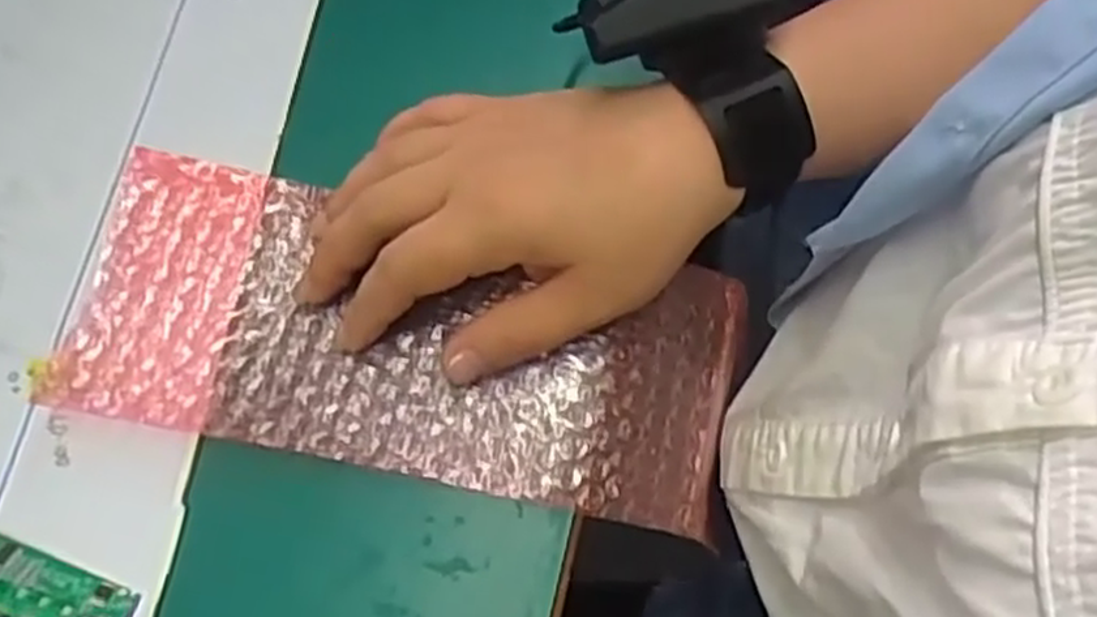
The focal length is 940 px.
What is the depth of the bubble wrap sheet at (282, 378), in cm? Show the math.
Edges: (92, 275), (726, 409)
Actual span: about 23.2 cm
Span in the image = sqrt((726 - 92)^2 + (409 - 275)^2) = 648 px
Depth = focal length * actual span / span in the image = 940 * 23.2 / 648 = 33.7 cm
